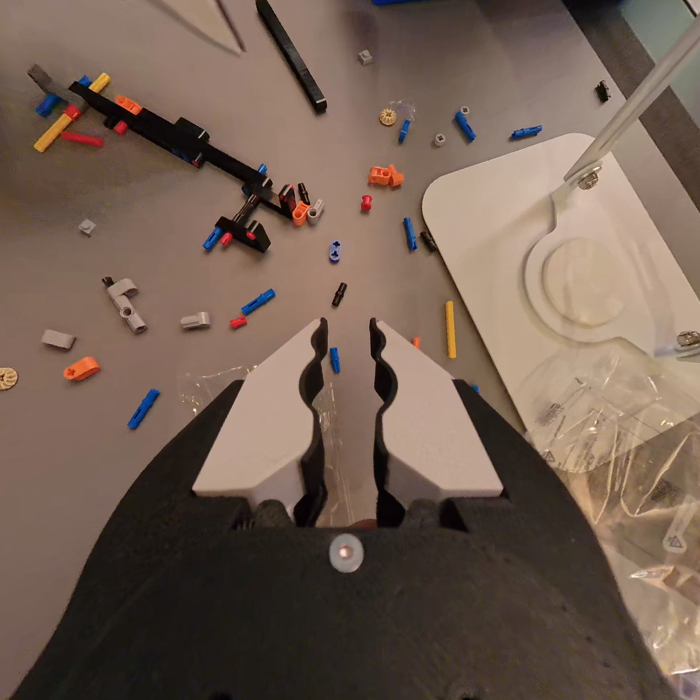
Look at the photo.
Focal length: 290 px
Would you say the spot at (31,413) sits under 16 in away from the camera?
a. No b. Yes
b
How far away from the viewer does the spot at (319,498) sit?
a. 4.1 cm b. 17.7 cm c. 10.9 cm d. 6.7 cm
b
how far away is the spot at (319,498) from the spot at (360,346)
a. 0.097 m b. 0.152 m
a
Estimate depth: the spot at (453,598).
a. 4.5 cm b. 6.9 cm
a
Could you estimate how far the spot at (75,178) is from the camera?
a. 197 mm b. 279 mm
a
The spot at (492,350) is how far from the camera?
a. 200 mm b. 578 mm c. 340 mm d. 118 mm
a
